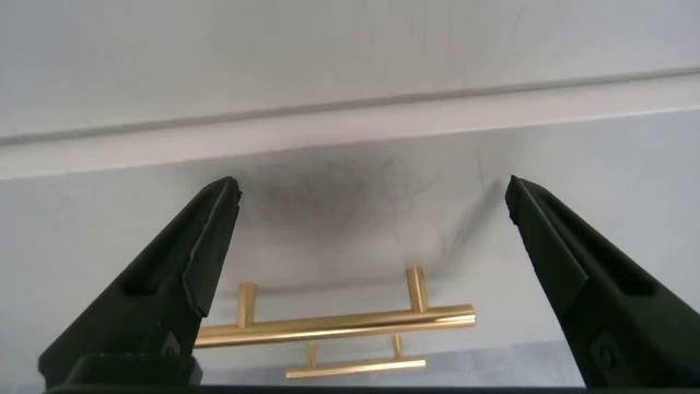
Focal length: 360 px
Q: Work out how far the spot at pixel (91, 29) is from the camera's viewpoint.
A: 4.3 inches.
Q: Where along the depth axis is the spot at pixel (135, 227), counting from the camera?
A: 6.1 inches.
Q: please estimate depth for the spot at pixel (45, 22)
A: 4.3 inches.
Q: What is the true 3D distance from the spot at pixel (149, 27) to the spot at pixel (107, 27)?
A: 0.5 inches.
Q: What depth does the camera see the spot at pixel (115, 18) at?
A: 4.3 inches.
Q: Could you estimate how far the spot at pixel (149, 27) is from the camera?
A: 4.3 inches.
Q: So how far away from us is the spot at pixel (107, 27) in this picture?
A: 4.3 inches.
